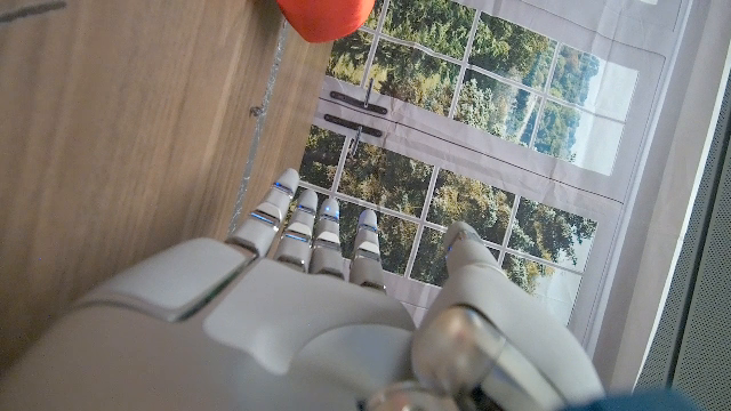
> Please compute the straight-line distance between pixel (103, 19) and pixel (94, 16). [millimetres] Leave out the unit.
3
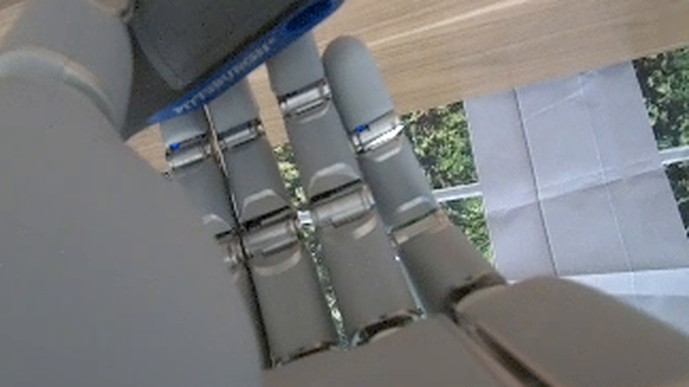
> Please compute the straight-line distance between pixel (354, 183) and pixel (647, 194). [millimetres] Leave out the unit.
451
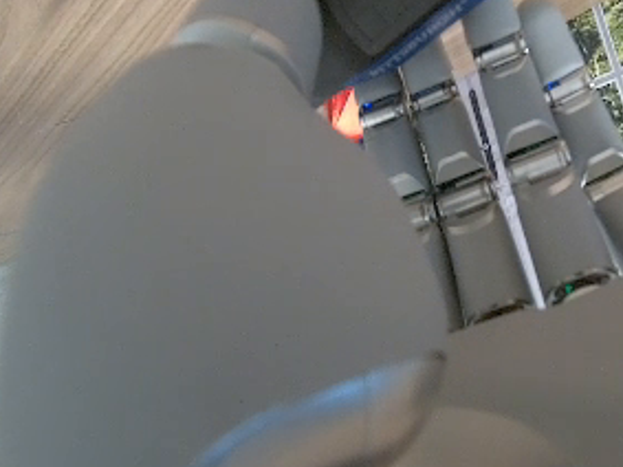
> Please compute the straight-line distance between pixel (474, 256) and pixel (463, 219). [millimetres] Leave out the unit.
10
